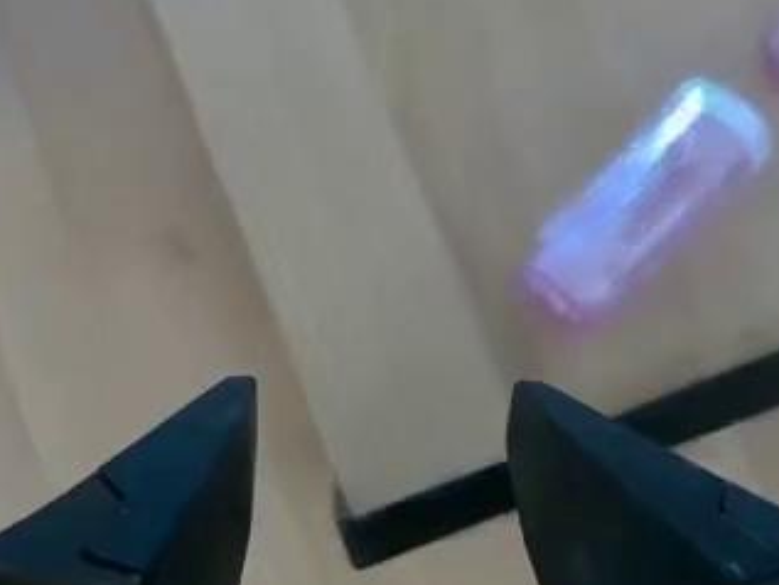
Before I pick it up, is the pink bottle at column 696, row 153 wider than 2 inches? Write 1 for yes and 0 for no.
0
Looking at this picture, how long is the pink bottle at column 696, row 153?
Probably 7.0 centimeters.
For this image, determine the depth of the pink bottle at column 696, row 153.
The pink bottle at column 696, row 153 sits about 19.7 centimeters away.
